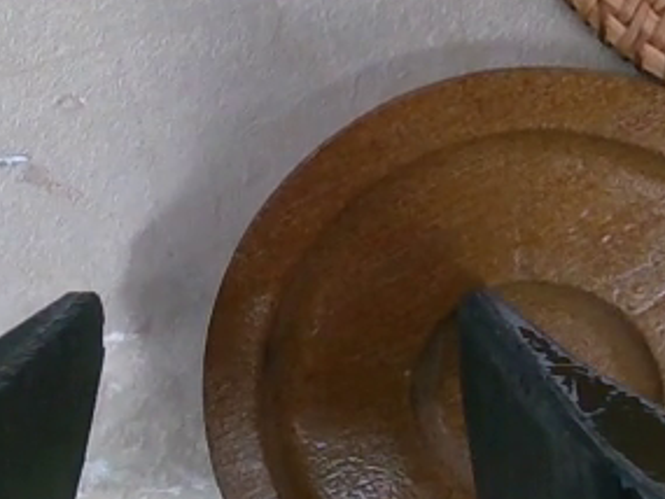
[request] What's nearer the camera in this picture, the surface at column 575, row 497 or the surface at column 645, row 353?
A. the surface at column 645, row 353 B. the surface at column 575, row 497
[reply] B
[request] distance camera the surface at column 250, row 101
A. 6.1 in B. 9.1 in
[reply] A
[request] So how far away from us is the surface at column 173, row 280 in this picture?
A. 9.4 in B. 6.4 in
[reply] B
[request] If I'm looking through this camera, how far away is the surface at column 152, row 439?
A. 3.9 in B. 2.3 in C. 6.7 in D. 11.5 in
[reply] C
